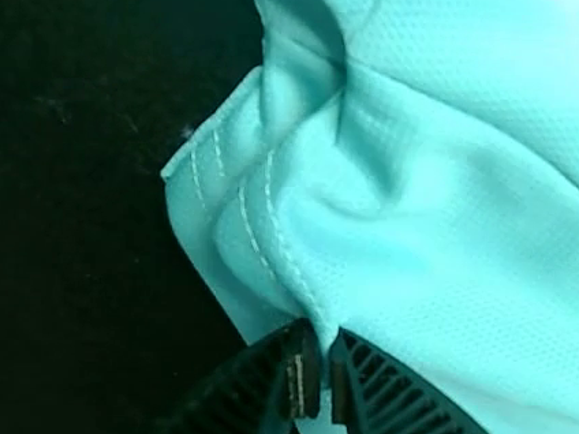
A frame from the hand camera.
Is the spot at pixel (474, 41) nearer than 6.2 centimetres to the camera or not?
no

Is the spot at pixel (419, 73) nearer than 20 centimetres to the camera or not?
yes

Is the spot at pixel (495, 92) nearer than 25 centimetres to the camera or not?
yes

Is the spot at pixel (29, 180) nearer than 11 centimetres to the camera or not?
no

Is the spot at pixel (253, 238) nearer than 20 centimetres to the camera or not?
yes

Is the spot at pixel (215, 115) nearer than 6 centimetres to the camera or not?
no

